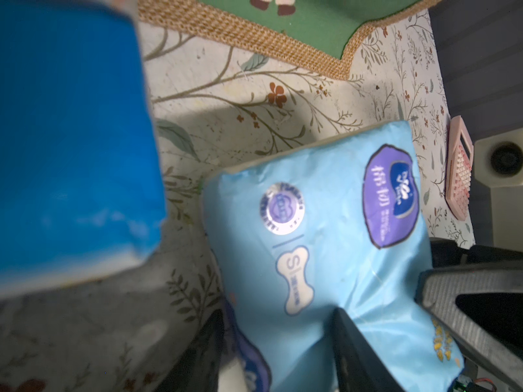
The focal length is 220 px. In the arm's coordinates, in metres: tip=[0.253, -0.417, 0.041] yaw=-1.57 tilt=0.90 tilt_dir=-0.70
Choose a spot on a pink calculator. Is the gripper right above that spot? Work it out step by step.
Pink calculator: pixel (460, 144)
Spot straight below the gripper: (276, 320)
Offset right in the picture ≈ 0.390 m
Offset up in the picture ≈ 0.173 m
Picture right, in the arm's axes = (cos(yaw), sin(yaw)) = (cos(-1.57), sin(-1.57)) = (0.001, -1.000)
Picture up, in the arm's axes = (-sin(yaw), cos(yaw)) = (1.000, 0.001)
Move = offset right · picture right + offset up · picture up = 0.390 · (0.001, -1.000) + 0.173 · (1.000, 0.001) = (0.173, -0.390) m
New position = tip + move = (0.253, -0.417) + (0.173, -0.390) = (0.426, -0.807) m
Length of the move = √(0.173² + (-0.390)²) = 0.427 m
Lined up (within 0.02 m)? 0.427 ≥ 0.02, so no
